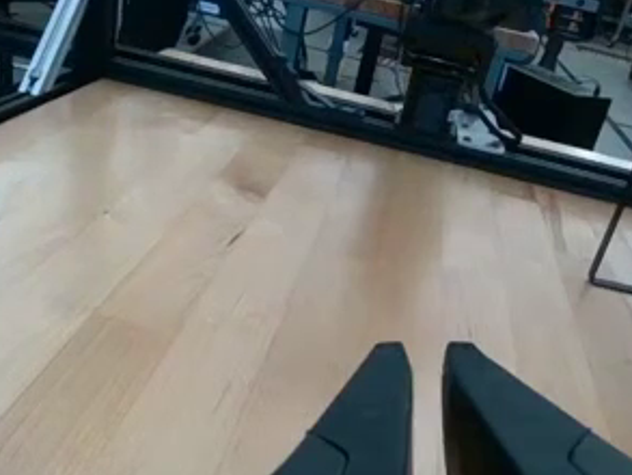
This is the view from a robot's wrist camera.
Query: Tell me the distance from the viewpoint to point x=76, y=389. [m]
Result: 0.322 m.
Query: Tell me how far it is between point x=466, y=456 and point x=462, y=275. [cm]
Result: 42.9 cm.
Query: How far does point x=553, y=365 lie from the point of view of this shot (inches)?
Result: 16.3 in.
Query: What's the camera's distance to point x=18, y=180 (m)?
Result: 0.509 m.
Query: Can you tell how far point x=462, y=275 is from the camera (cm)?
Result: 50.3 cm.
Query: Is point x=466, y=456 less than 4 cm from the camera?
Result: Nope.
